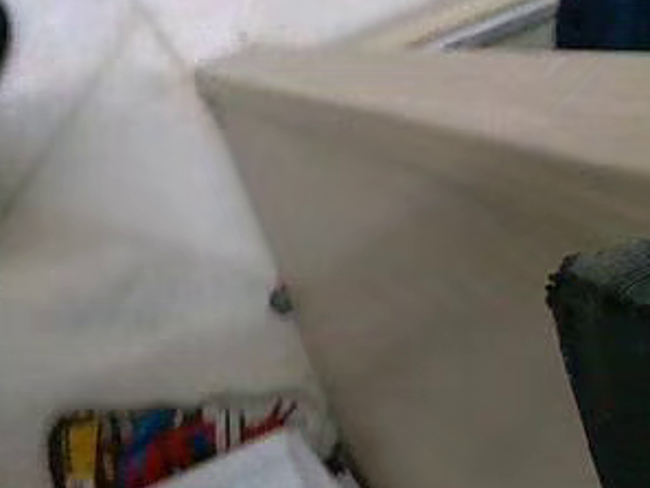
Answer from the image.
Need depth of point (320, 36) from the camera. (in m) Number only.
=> 0.626
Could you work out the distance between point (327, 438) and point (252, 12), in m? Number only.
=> 0.304
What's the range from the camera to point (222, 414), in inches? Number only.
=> 26.0
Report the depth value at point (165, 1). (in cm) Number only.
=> 59.7
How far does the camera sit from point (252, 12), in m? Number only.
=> 0.613
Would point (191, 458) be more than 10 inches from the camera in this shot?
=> Yes.
